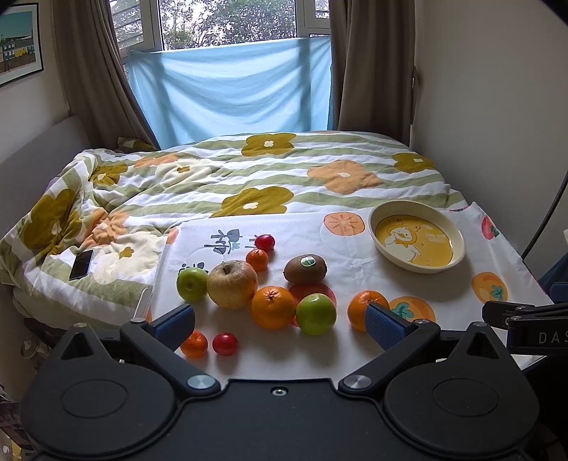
[request] What is the depth value of the plate seen at (x=416, y=241)?
[reply] 17.8 in
[request] What is the depth value of the spot at (x=102, y=99)?
[reply] 48.1 in
[request] What is the depth value of the kiwi seen at (x=305, y=269)?
[reply] 15.1 in
[request] What is the depth value of the spot at (x=249, y=240)?
[reply] 19.2 in
[request] What is the depth value of the spot at (x=442, y=59)?
[reply] 35.0 in
[request] What is the depth value of the spot at (x=326, y=92)?
[reply] 58.1 in
